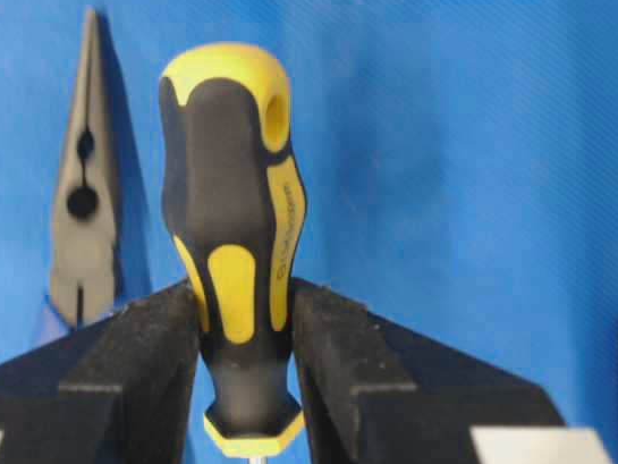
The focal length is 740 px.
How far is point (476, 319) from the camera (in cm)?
19.1
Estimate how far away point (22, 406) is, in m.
0.088
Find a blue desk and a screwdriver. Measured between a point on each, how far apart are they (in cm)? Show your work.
Blue desk: at (463, 157), depth ≈ 18.4 cm
Screwdriver: at (230, 237), depth ≈ 12.5 cm
Gap across the image ≈ 6.0 cm
Depth gap = 18.4 − 12.5 = 5.9 cm
Distance = √(gap across the image² + depth gap²) = √(6.0² + 5.9²) = 8.4 cm
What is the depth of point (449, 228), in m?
0.187
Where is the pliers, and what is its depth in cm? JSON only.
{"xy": [83, 229], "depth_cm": 18.4}
